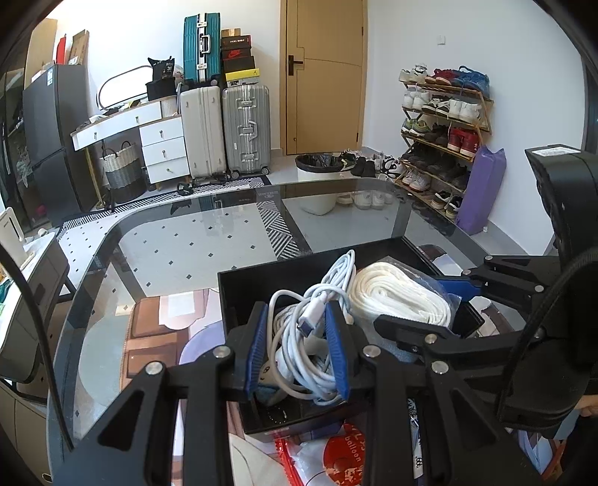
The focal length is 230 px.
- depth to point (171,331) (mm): 197
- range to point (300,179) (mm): 1159
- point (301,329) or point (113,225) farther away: point (113,225)
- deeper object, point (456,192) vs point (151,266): point (456,192)
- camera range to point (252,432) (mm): 80
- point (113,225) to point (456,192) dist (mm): 1710
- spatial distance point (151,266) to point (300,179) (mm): 983
